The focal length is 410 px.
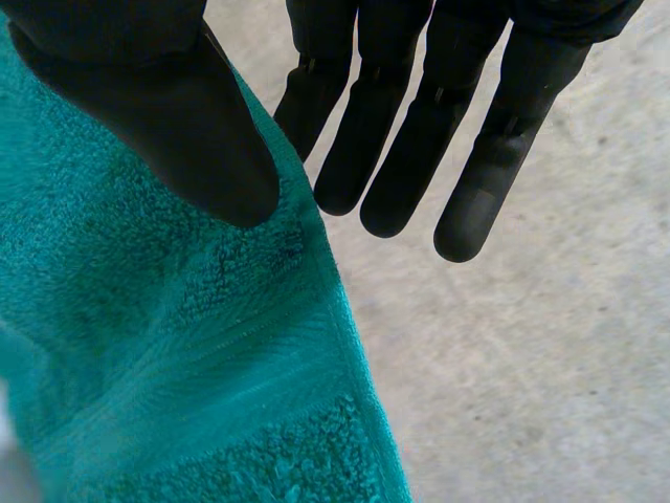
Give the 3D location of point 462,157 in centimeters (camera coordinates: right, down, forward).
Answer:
(20.5, -14.1, 64.5)

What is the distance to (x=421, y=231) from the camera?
677 mm

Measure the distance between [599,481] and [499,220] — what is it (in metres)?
0.437

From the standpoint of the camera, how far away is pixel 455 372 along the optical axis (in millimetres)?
687

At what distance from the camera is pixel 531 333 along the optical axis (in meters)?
0.645

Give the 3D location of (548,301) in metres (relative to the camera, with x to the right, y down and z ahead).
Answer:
(0.334, 0.082, 0.632)

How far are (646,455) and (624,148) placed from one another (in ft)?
1.504

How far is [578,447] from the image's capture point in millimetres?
643

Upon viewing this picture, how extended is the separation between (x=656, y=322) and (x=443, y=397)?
13.18 inches

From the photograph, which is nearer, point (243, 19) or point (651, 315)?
point (651, 315)

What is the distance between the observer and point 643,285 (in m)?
0.592

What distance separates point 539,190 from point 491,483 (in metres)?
0.492

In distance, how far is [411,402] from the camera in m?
0.716

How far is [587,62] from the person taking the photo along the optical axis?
581 millimetres

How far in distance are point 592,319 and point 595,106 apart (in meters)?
0.312

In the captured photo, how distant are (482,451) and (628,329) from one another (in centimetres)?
30.1

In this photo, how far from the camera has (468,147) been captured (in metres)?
0.641

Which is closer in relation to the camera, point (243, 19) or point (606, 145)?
point (606, 145)

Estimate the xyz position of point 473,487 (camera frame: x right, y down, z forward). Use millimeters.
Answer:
(244, 411, 701)

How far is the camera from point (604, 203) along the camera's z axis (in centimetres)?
59.5

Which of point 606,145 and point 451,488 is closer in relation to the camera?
point 606,145
